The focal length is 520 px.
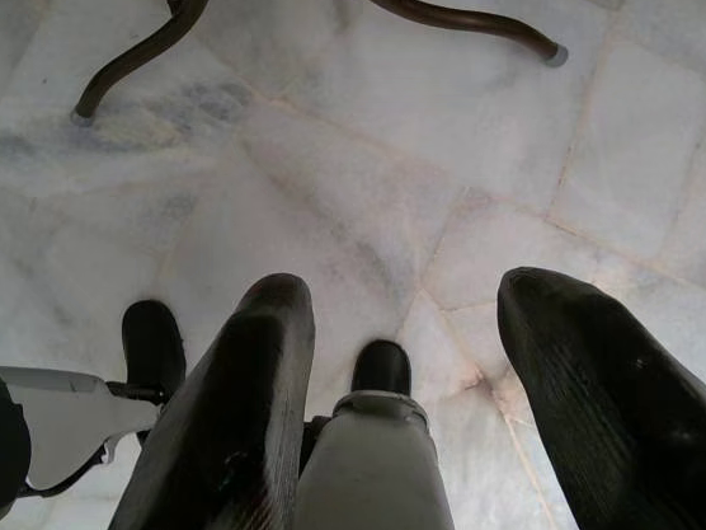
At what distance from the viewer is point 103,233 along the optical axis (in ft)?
2.245

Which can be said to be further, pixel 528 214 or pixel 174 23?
pixel 528 214

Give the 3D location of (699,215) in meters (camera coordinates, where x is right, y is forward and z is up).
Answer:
(0.437, 0.643, 0.063)

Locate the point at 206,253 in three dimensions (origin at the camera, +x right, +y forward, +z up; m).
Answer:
(-0.194, 0.675, 0.015)

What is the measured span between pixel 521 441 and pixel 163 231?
530mm

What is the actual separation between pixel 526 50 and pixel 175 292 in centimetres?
56.4

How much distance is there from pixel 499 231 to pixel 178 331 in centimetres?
43.5

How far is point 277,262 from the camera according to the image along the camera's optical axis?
66.9cm

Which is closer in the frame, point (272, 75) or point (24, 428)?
point (24, 428)

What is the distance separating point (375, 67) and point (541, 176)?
262 mm

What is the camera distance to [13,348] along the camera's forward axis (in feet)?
2.230

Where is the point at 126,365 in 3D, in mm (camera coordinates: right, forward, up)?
(-296, 670, -131)

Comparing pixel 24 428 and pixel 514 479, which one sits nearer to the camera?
pixel 24 428

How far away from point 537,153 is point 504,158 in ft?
0.141

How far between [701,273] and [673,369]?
0.697m

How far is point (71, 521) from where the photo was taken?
66.2cm

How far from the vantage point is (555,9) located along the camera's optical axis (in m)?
0.674

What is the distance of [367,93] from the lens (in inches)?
26.79

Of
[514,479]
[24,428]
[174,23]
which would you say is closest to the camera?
[24,428]

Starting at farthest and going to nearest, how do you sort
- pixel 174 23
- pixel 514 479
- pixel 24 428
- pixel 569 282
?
pixel 514 479
pixel 174 23
pixel 24 428
pixel 569 282

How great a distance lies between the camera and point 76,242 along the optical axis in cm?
68.5

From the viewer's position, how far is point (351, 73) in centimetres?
68.4

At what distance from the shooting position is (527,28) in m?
0.598
